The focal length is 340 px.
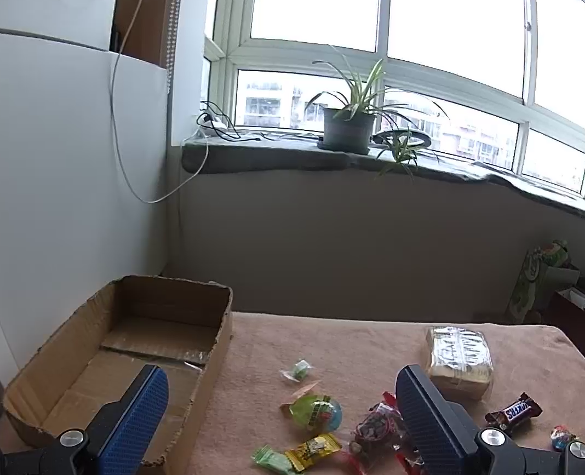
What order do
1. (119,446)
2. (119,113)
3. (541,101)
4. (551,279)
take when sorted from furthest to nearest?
1. (541,101)
2. (551,279)
3. (119,113)
4. (119,446)

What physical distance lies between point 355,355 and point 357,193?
52.9 centimetres

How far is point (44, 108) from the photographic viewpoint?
12.39 inches

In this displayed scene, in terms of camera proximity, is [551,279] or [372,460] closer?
[372,460]

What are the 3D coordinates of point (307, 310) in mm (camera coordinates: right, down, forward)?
(43, 210, 961)

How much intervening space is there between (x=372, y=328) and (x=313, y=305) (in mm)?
500

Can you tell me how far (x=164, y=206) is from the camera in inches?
32.91

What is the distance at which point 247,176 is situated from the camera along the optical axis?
32.97 inches

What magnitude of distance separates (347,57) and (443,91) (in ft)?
1.666

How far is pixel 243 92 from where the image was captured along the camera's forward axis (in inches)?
59.51

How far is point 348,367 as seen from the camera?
1.257 ft

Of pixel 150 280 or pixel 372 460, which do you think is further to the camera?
pixel 150 280

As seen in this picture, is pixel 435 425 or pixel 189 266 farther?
pixel 189 266

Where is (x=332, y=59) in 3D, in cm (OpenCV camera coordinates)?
(18.9, -84.7, 143.2)

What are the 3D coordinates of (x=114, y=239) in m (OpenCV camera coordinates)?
(-0.329, -0.004, 0.566)

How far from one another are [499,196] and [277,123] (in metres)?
1.060

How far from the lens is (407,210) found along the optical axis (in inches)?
34.35

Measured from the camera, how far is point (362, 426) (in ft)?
0.880

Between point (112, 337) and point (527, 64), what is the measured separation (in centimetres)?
221.1

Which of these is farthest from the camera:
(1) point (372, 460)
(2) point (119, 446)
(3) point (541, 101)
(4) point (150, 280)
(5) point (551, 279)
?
(3) point (541, 101)

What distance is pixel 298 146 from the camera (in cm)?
88.5

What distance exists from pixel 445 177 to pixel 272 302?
1.973ft

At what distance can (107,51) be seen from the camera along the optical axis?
438 millimetres
